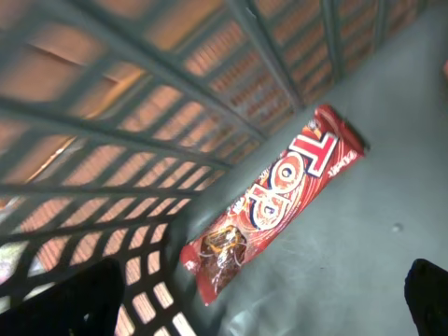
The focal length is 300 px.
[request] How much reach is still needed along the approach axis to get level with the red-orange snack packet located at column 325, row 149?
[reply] ~13.6cm
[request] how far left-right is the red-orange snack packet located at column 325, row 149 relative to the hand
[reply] 4.7cm to the right
